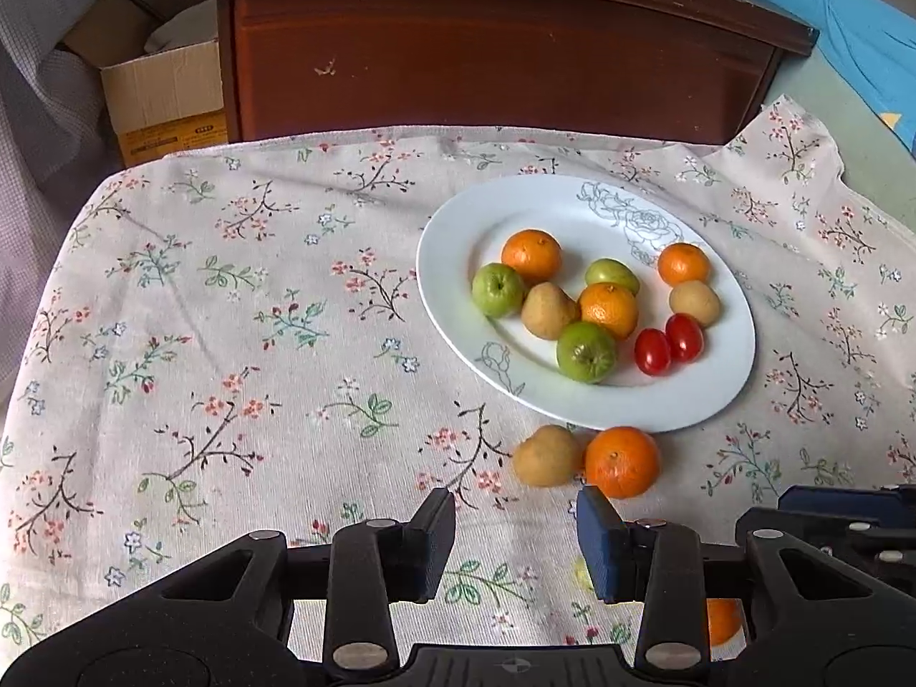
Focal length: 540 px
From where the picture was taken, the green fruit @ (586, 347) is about 10 in away.
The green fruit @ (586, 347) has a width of 1 in.
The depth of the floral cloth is 9 in.
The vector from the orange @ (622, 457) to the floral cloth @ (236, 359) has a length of 7 in.
